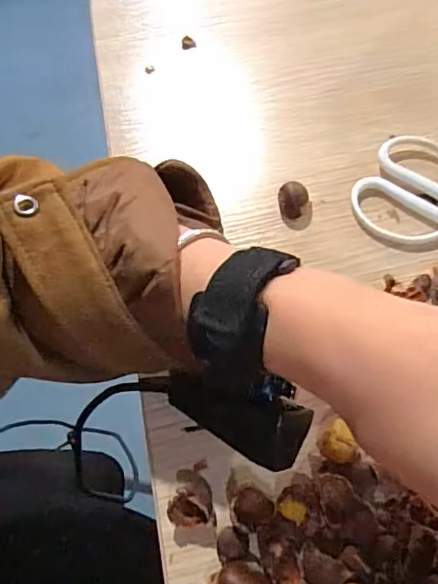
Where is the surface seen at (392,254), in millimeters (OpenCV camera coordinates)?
(112, -24, 331)

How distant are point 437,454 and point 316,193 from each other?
0.209 m

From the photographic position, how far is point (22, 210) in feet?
0.911

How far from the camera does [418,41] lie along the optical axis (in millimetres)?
408

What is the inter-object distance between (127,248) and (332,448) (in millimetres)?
144

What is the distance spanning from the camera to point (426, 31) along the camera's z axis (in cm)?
41.1

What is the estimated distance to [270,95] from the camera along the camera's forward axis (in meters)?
0.398

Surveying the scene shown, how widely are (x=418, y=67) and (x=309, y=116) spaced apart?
10.2 cm

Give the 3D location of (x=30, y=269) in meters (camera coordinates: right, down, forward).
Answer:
(-0.087, -0.011, 0.270)

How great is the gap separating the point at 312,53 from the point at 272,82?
0.131 ft

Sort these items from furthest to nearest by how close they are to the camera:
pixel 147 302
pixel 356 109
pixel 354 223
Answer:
pixel 356 109 → pixel 354 223 → pixel 147 302

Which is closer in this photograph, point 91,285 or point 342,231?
point 91,285

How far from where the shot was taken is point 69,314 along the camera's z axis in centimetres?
26.7

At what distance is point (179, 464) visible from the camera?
0.293 m

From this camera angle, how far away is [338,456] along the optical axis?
0.901ft

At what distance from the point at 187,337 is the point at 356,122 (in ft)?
0.722

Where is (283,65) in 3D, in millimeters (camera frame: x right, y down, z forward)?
(52, -174, 406)

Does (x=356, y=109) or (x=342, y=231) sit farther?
(x=356, y=109)

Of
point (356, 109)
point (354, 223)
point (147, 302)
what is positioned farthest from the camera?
point (356, 109)

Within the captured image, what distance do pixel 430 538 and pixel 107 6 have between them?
1.445ft

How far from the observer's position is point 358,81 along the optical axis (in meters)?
0.391

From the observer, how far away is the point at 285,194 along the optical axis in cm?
34.1

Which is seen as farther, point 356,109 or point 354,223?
point 356,109
